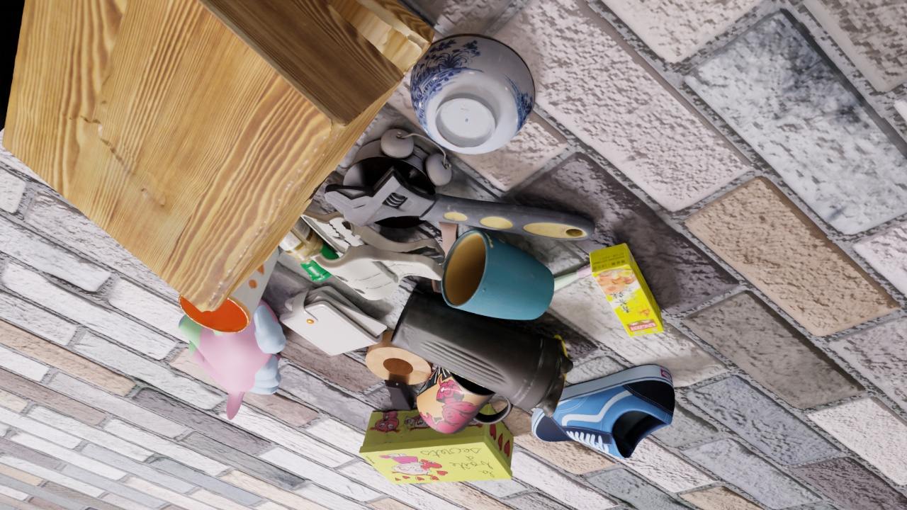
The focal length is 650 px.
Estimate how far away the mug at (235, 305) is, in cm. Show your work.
Edges: (180, 305), (278, 255)
Actual size ≈ 13.0 cm
Apparent size = √((278 − 180)² + (305 − 255)²) = 110 px
Distance = focal length × actual size ÷ apparent size = 650 × 13.0 ÷ 110 = 76.8 cm
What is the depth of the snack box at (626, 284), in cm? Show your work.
Edges: (603, 248), (647, 334)
Actual size ≈ 10.6 cm
Apparent size = √((647 − 603)² + (334 − 248)²) = 97 px
Distance = focal length × actual size ÷ apparent size = 650 × 10.6 ÷ 97 = 71.0 cm
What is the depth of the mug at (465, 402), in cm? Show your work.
Edges: (424, 383), (502, 420)
Actual size ≈ 11.6 cm
Apparent size = √((502 − 424)² + (420 − 383)²) = 86 px
Distance = focal length × actual size ÷ apparent size = 650 × 11.6 ÷ 86 = 87.7 cm
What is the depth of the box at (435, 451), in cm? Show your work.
Edges: (360, 447), (513, 447)
Actual size ≈ 24.5 cm
Apparent size = 513 − 360 = 153 px
Distance = focal length × actual size ÷ apparent size = 650 × 24.5 ÷ 153 = 104.1 cm
